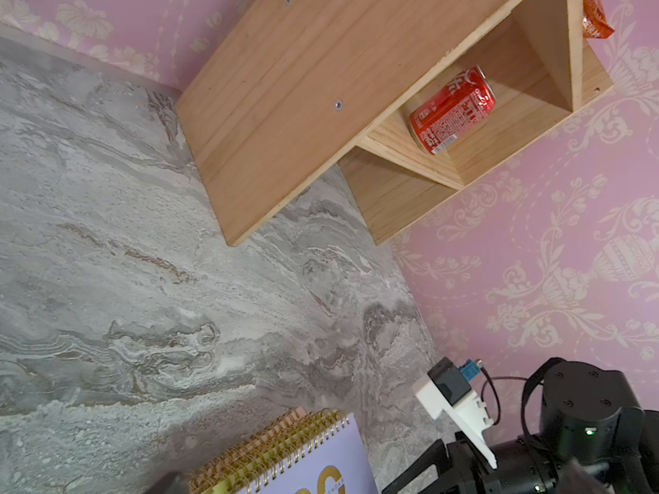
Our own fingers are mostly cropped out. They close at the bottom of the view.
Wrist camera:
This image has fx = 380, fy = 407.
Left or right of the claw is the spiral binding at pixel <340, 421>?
Compared with the jaws, the spiral binding at pixel <340, 421> is off to the left.
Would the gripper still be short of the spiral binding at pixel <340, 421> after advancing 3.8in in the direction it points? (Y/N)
Y.
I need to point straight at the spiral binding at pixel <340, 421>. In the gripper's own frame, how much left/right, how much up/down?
The sideways and vertical offset from the gripper's axis to the spiral binding at pixel <340, 421> is 1.3in left and 7.4in down.
